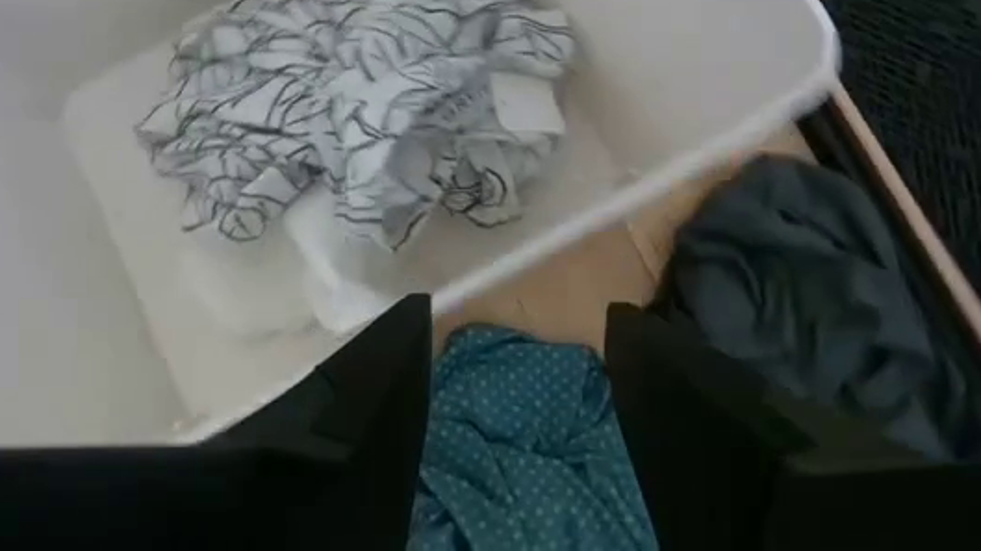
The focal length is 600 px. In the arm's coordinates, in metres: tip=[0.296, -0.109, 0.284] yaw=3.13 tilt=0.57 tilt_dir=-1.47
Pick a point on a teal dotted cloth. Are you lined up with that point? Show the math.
Teal dotted cloth: pixel (510, 423)
Spot straight below the gripper: (514, 342)
Error right in the image ≈ -0.002 m
Error up in the image ≈ -0.049 m
Image right, in the arm's axes = (cos(yaw), sin(yaw)) = (cos(3.13), sin(3.13)) = (-1.000, 0.012)
Image up, in the arm's axes = (-sin(yaw), cos(yaw)) = (-0.012, -1.000)
Move = error right × image right + error up × image up = -0.002 × (-1.000, 0.012) + (-0.049) × (-0.012, -1.000) = (0.003, 0.049) m
New position = tip + move = (0.296, -0.109) + (0.003, 0.049) = (0.299, -0.060) m
Length of the move = √(0.003² + 0.049²) = 0.049 m
Lined up (within 0.02 m)? 0.049 ≥ 0.02, so no
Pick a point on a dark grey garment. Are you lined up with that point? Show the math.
Dark grey garment: pixel (798, 281)
Spot straight below the gripper: (514, 342)
Error right in the image ≈ 0.166 m
Error up in the image ≈ 0.035 m
Image right, in the arm's axes = (cos(yaw), sin(yaw)) = (cos(3.13), sin(3.13)) = (-1.000, 0.012)
Image up, in the arm's axes = (-sin(yaw), cos(yaw)) = (-0.012, -1.000)
Move = error right × image right + error up × image up = 0.166 × (-1.000, 0.012) + 0.035 × (-0.012, -1.000) = (-0.166, -0.033) m
New position = tip + move = (0.296, -0.109) + (-0.166, -0.033) = (0.130, -0.142) m
Length of the move = √((-0.166)² + (-0.033)²) = 0.169 m
Lined up (within 0.02 m)? 0.169 ≥ 0.02, so no
